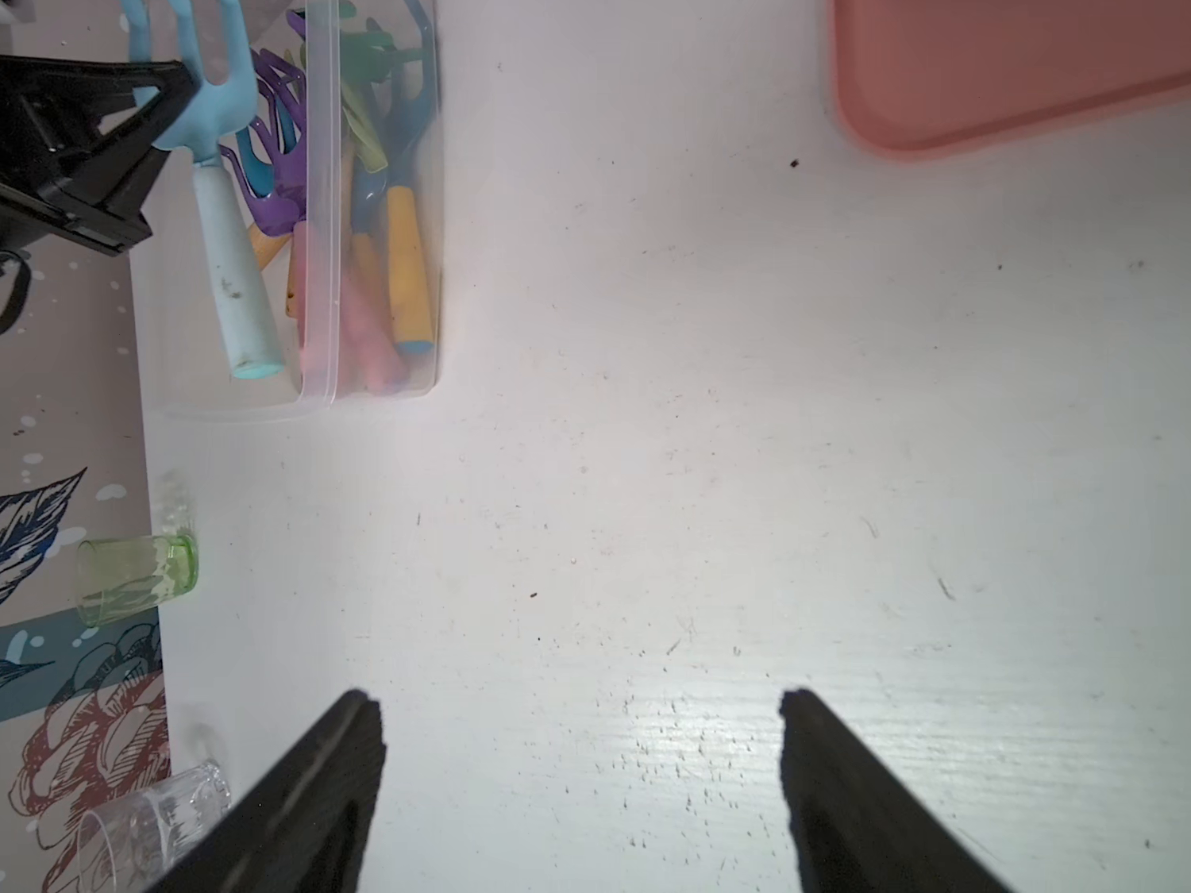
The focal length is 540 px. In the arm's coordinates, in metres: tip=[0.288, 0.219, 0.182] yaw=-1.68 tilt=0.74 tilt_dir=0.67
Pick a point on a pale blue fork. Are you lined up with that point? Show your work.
Pale blue fork: at (223, 107)
Where the gripper would land if lowered straight down: (779, 547)
Error right in the picture: about -0.255 m
Error up in the picture: about 0.208 m
Picture right, in the arm's axes = (cos(yaw), sin(yaw)) = (cos(-1.68), sin(-1.68)) = (-0.109, -0.994)
Picture up, in the arm's axes = (-sin(yaw), cos(yaw)) = (0.994, -0.109)
Move = error right * picture right + error up * picture up = -0.255 * (-0.109, -0.994) + 0.208 * (0.994, -0.109) = (0.235, 0.231) m
New position = tip + move = (0.288, 0.219) + (0.235, 0.231) = (0.523, 0.450) m
Distance to move = sqrt(0.235^2 + 0.231^2) = 0.330 m
Lined up (within 0.02 m)? 0.330 >= 0.02, so no
